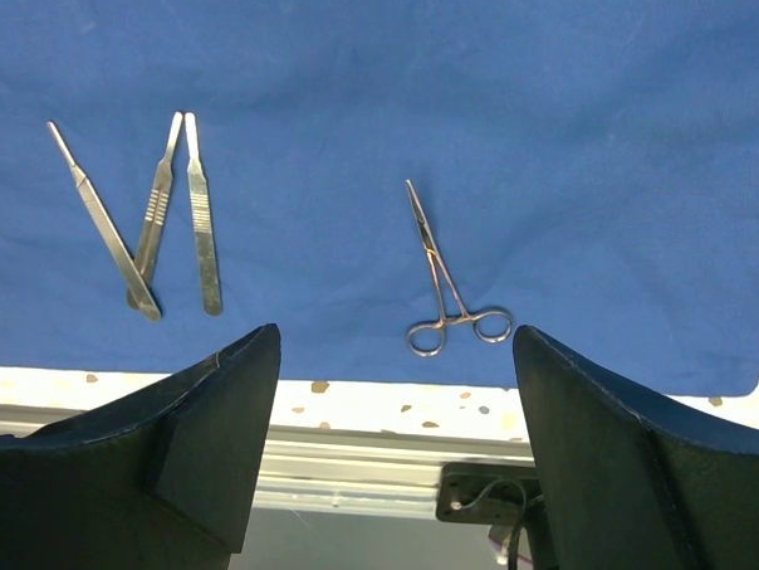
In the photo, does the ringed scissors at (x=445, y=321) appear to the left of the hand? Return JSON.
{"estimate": false}

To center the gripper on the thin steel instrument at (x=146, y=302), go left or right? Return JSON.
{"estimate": "left"}

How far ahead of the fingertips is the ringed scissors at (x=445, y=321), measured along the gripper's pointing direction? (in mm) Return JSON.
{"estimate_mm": 88}

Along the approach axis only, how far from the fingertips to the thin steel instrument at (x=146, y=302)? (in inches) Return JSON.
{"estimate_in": 3.8}

